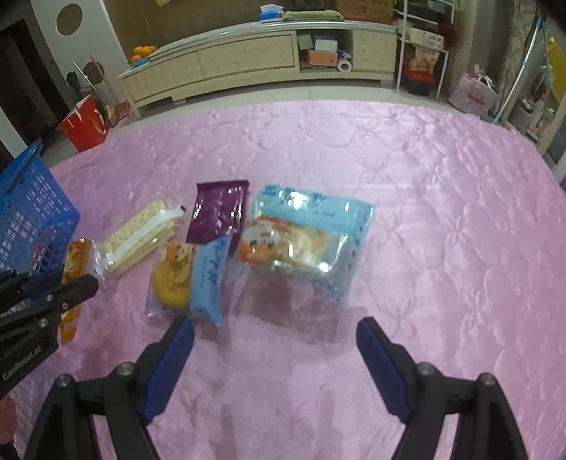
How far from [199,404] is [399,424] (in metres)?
0.14

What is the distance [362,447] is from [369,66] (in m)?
1.60

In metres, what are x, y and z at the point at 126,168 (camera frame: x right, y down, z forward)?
(-0.221, -0.093, 0.291)

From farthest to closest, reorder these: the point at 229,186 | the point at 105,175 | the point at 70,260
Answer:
1. the point at 105,175
2. the point at 229,186
3. the point at 70,260

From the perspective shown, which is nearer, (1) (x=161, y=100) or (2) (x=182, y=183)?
(2) (x=182, y=183)

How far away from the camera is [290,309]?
0.16 m

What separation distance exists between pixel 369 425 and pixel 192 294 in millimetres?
148

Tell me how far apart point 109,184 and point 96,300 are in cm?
17.9

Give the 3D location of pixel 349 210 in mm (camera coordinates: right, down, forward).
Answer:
(46, -14, 164)

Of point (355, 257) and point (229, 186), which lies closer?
point (355, 257)

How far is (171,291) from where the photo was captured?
0.16 metres

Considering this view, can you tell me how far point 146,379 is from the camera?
2.35 inches

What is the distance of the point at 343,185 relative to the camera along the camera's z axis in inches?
8.74

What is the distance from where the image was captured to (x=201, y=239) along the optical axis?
0.20m

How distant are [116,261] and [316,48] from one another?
1.45m

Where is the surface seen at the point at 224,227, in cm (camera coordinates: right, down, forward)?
(-4.9, -0.2, 20.2)

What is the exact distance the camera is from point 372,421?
0.368 ft

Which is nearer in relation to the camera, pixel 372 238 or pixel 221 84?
pixel 372 238

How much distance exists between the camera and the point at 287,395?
13.0 centimetres

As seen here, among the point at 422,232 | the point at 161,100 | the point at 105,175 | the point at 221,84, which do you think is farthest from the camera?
the point at 161,100

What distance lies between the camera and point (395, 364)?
71mm

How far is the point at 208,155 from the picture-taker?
27.1cm

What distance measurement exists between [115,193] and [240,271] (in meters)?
0.22
